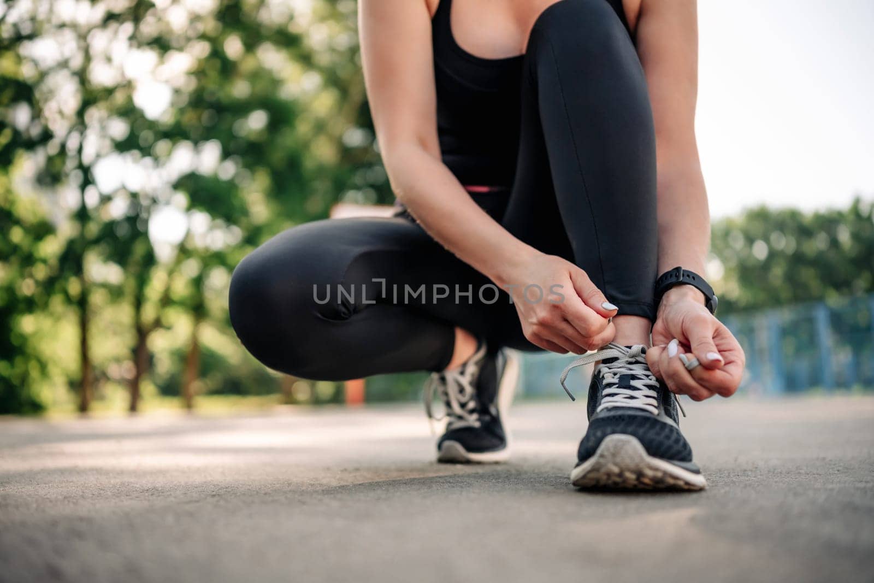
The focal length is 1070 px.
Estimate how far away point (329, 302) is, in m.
1.090
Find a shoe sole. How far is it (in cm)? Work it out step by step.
Location: (632, 469)
Endpoints: (576, 467), (706, 481)
Span in the image = √((706 − 576)² + (481 − 467)²) = 131 px
Real span ≈ 10.1 cm
Depth = focal length × real span ÷ span in the image = 1070 × 10.1 ÷ 131 = 82.5 cm
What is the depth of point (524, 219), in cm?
115.4
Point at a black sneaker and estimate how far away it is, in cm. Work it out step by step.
Location: (631, 427)
Endpoints: (603, 348), (654, 488)
Span in the image = √((654 − 603)² + (488 − 348)²) = 149 px
Real span ≈ 11.8 cm
Depth = focal length × real span ÷ span in the image = 1070 × 11.8 ÷ 149 = 84.7 cm
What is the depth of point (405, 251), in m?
1.167
